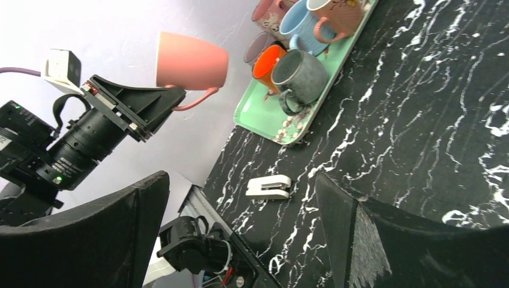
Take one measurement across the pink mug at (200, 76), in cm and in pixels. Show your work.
Physical size ~ 10.2 cm
Endpoints: (156, 69), (225, 80)
Size in pixels = sqrt((225 - 156)**2 + (80 - 69)**2) = 70 px
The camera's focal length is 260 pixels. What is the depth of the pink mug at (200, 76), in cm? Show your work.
Distance from the camera = focal length * physical size / size in pixels = 260 * 10.2 / 70 = 37.9 cm
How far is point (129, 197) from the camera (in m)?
0.10
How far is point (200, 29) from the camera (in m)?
0.69
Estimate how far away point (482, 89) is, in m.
0.31
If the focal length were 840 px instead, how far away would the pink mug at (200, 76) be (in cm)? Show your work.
Distance from the camera = focal length * physical size / size in pixels = 840 * 10.2 / 70 = 122.4 cm
